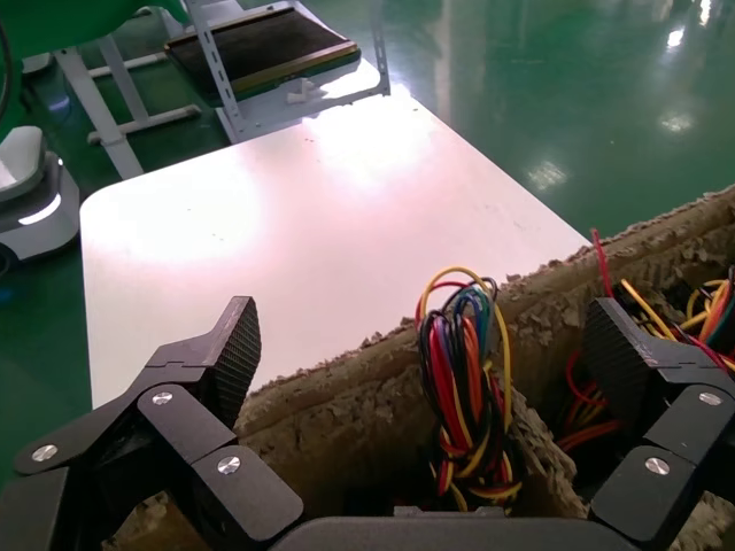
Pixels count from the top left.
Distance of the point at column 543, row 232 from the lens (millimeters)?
The camera is 635 mm from the point at column 543, row 232.
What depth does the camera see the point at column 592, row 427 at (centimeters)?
Somewhere near 21.1 cm.
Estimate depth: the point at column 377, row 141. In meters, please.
0.825 m from the camera.
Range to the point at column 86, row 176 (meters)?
Roughly 2.073 m.
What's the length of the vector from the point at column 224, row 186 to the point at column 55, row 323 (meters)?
approx 1.076 m
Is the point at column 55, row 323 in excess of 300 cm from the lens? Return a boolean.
False
